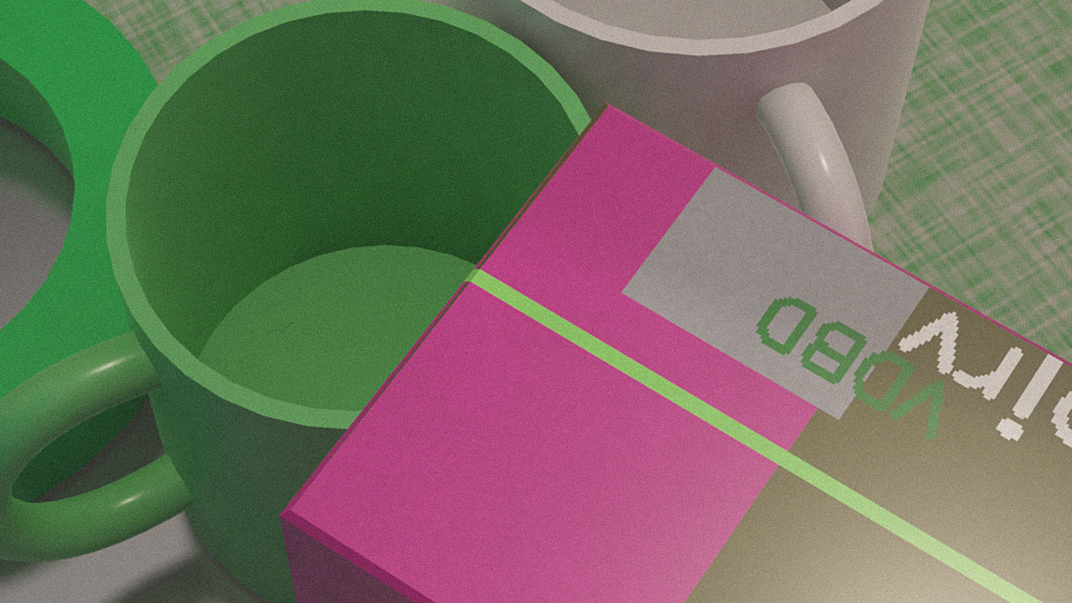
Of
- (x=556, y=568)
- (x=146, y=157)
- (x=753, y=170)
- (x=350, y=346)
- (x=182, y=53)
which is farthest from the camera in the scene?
(x=182, y=53)

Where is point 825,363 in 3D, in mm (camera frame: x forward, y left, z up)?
(234, -28, -6)

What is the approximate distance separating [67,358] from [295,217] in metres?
0.08

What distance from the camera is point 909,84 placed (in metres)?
0.48

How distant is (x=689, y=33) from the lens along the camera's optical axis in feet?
1.59

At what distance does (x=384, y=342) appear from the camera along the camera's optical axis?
0.45 meters

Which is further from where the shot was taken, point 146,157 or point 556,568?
point 146,157

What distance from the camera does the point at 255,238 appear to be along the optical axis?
44.2 cm

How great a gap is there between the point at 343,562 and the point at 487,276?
0.105 feet

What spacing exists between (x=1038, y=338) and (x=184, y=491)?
161 mm

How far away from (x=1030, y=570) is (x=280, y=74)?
0.21 meters

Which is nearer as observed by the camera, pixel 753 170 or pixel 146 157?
pixel 146 157

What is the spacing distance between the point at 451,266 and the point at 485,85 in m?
0.06

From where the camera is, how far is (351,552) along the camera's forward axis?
224 millimetres

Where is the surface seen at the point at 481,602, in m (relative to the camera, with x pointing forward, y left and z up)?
(0.222, 0.005, -0.027)

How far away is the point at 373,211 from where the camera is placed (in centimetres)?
44.9

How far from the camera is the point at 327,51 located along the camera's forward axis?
1.323 feet

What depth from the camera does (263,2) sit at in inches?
19.37

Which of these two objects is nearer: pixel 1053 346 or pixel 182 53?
pixel 1053 346

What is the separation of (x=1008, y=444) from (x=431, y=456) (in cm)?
5.4

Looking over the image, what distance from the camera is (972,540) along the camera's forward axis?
8.87 inches

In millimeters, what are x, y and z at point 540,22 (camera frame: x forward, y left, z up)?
(388, -1, 44)

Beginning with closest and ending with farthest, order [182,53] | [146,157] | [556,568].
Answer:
[556,568], [146,157], [182,53]
